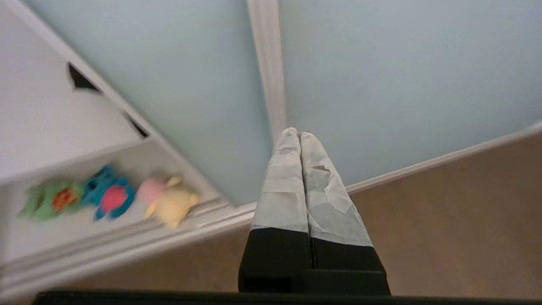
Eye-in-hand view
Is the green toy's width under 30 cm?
yes
